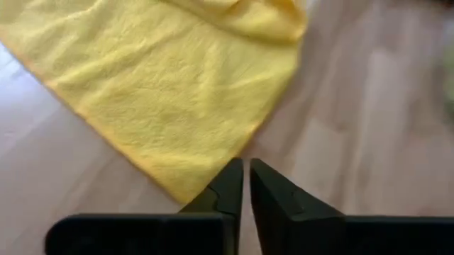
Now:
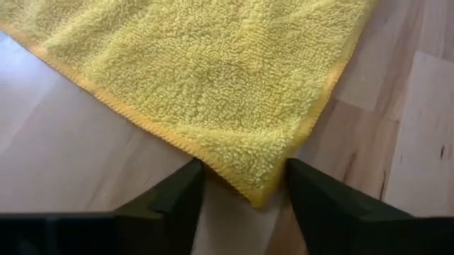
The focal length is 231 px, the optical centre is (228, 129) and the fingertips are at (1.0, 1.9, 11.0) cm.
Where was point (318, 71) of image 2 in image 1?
[244, 122]
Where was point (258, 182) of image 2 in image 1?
[188, 191]
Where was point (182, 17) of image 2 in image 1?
[158, 76]
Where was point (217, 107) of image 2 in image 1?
[172, 138]
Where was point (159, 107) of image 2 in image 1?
[131, 134]
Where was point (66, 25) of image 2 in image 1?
[74, 70]
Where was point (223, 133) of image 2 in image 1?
[172, 156]
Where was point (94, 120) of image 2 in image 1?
[82, 139]
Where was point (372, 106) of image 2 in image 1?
[277, 149]
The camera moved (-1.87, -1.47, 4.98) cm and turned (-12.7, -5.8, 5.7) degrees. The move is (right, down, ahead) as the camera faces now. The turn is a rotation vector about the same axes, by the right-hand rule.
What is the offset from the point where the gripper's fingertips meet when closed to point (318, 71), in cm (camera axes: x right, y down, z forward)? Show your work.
In image 1: (244, 122)
Lens distortion: small
With the camera's turn undone = (244, 122) rotated by (12.7, 5.8, -5.7) degrees = (265, 66)
Disparity in x = 265 - 318 = -53 px
Pixels from centre = 265 - 228 = 37 px
Depth = (focal length × move right - pixels from centre × move ahead) / disparity = (231 × (-1.87) - 37 × 4.98) / (-53) = (-431.97 - 184.26) / (-53) = -616.23 / (-53) = 11.6 cm
Right of the camera = (x - centre x) × depth / focal length = (318 - 228) × 11.6 / 231 = 4.5 cm
Down from the camera = (y - centre y) × depth / focal length = (71 - 129) × 11.6 / 231 = -2.9 cm
From the fingertips = (right, down, depth) - fingertips = (4.5, -2.9, 11.6) - (1.0, 1.9, 11.0) = (3.5, -4.8, 0.6) cm
Between the fingers? no
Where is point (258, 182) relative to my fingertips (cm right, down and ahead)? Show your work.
In image 1: (188, 191)
Lens distortion: small
With the camera's turn undone = (188, 191) rotated by (12.7, 5.8, -5.7) degrees = (216, 140)
Disparity in x = 216 - 258 = -42 px
Pixels from centre = 216 - 228 = -12 px
Depth = (focal length × move right - pixels from centre × move ahead) / disparity = (231 × (-1.87) - (-12) × 4.98) / (-42) = (-431.97 - (-59.76)) / (-42) = -372.21 / (-42) = 8.9 cm
Right of the camera = (x - centre x) × depth / focal length = (258 - 228) × 8.9 / 231 = 1.2 cm
Down from the camera = (y - centre y) × depth / focal length = (182 - 129) × 8.9 / 231 = 2.0 cm
From the fingertips = (right, down, depth) - fingertips = (1.2, 2.0, 8.9) - (1.0, 1.9, 11.0) = (0.2, 0.1, -2.1) cm
Between the fingers? yes
